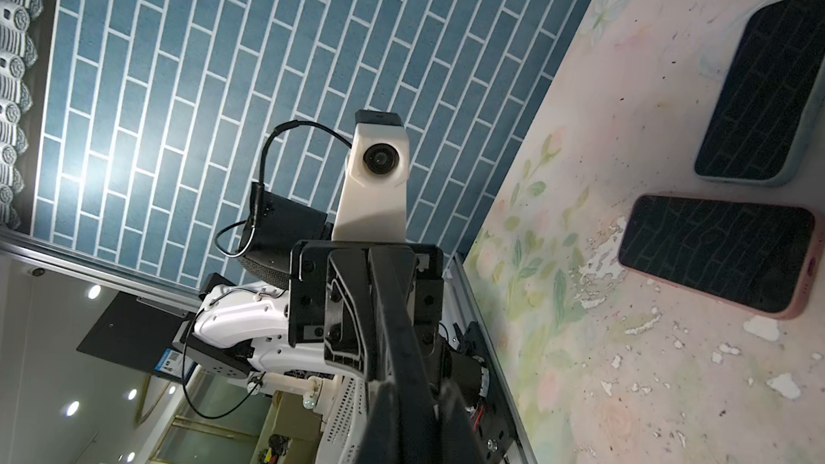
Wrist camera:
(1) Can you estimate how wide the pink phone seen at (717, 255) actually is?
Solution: Close to 7.2 cm.
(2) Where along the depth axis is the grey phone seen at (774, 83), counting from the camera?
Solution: The depth is 29.2 cm.
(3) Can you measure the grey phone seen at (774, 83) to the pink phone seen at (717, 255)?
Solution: I'd say 13.5 cm.
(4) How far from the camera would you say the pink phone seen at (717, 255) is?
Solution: Somewhere near 28.7 cm.
